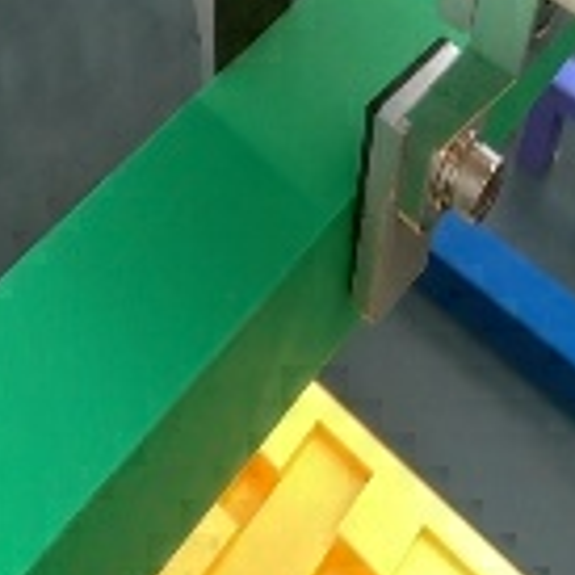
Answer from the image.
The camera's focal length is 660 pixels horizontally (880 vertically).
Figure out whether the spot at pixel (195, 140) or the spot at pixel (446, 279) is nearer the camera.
It's the spot at pixel (195, 140).
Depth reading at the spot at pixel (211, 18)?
I'd say 13.6 cm.
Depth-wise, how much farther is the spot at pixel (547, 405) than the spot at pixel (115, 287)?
Looks like 32.5 cm.
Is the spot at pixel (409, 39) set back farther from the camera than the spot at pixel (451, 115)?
yes
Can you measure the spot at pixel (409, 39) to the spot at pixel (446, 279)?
It comes to 33.0 cm.
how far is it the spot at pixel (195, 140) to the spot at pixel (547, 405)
37.2 cm or so.
